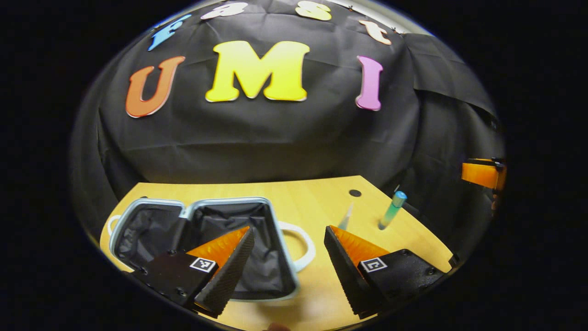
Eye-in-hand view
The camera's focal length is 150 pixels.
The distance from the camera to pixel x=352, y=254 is 82 millimeters.
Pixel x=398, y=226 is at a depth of 335 millimeters.
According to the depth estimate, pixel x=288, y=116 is 451 millimeters from the camera.
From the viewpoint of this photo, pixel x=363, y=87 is 457 millimeters away.
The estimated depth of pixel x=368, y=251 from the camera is 81 millimeters.
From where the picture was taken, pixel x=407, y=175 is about 649 millimeters away.
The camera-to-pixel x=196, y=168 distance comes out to 449 millimeters.
